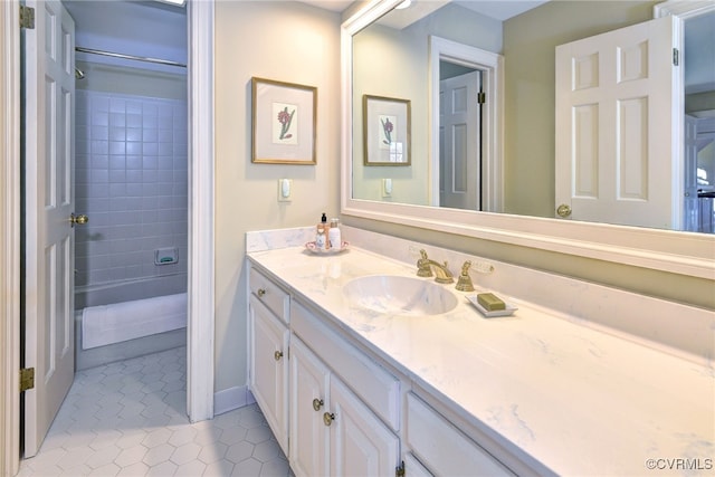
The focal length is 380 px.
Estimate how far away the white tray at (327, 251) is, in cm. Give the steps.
Endpoints: (305, 248), (349, 248)
Real size ≈ 21.5 cm
Size in the image = 349 − 305 = 44 px
Distance = focal length × real size ÷ size in the image = 380 × 21.5 ÷ 44 = 185.7 cm
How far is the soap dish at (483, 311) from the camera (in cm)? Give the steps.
Endpoints: (465, 299), (517, 310)
Real size ≈ 13.8 cm
Size in the image = √((517 − 465)² + (310 − 299)²) = 53 px
Distance = focal length × real size ÷ size in the image = 380 × 13.8 ÷ 53 = 98.9 cm
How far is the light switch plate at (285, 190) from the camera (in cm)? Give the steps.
Endpoints: (285, 178), (284, 202)
Real size ≈ 12.1 cm
Size in the image = √((285 − 284)² + (202 − 178)²) = 24 px
Distance = focal length × real size ÷ size in the image = 380 × 12.1 ÷ 24 = 191.6 cm
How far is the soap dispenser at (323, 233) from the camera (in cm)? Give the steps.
Endpoints: (322, 212), (322, 249)
Real size ≈ 17.8 cm
Size in the image = 249 − 212 = 37 px
Distance = focal length × real size ÷ size in the image = 380 × 17.8 ÷ 37 = 182.8 cm
